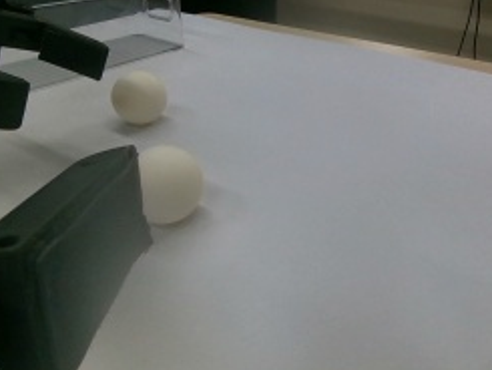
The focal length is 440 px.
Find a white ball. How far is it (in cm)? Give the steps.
Pixel: (169, 169)
Edges: (168, 144), (176, 220)
Apparent size = √((176 - 168)² + (220 - 144)²) = 76 px
Real size ≈ 3.8 cm
Distance = focal length × real size / apparent size = 440 × 3.8 / 76 = 22.0 cm
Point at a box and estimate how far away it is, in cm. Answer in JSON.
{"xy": [121, 9], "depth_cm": 43.2}
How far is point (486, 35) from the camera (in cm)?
145.4
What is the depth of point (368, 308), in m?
0.179
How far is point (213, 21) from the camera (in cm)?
61.8
